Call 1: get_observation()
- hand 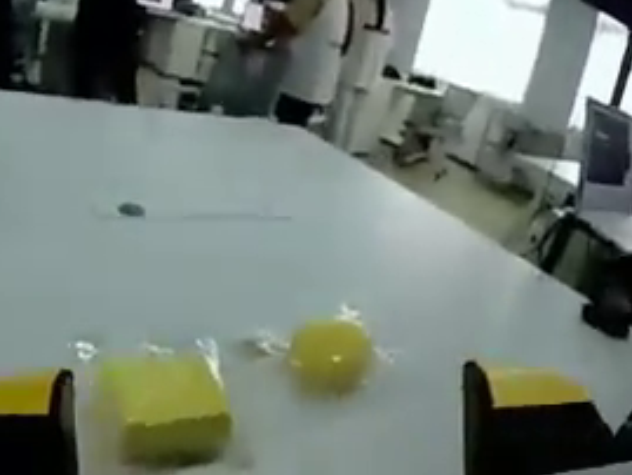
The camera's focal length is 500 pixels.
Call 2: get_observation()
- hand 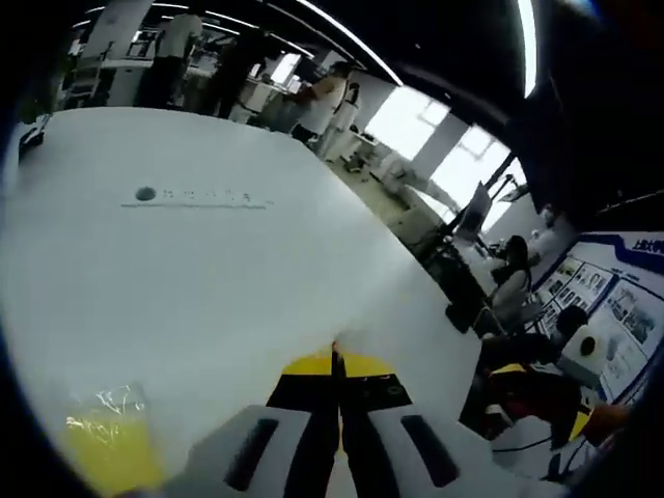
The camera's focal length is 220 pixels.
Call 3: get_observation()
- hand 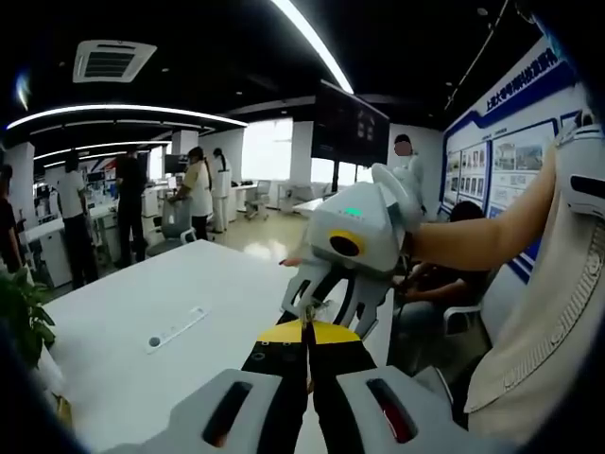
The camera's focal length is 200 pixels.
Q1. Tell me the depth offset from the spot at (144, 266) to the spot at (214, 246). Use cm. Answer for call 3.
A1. 35.7 cm.

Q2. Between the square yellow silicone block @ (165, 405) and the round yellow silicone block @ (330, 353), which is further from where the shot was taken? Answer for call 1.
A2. The round yellow silicone block.

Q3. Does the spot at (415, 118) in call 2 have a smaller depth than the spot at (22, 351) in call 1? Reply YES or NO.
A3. NO.

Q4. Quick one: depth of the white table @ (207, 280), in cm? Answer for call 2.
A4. 25.0 cm.

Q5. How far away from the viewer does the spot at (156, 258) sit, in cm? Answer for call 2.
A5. 21.7 cm.

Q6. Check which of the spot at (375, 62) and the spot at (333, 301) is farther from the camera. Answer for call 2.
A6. The spot at (375, 62).

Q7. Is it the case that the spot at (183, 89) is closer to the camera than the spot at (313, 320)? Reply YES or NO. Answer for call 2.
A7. NO.

